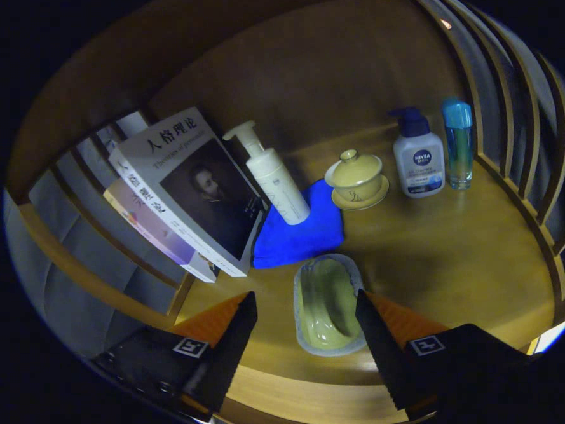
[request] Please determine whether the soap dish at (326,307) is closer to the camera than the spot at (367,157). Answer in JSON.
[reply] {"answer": true}
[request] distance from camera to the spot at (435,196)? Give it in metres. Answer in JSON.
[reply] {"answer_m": 0.225}
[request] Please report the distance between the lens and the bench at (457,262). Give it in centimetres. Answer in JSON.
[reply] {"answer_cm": 15.0}
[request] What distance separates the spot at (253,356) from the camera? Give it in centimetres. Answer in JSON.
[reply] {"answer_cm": 18.3}
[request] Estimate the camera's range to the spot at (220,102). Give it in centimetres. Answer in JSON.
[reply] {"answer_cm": 28.8}
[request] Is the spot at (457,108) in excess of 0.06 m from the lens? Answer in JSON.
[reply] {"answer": true}
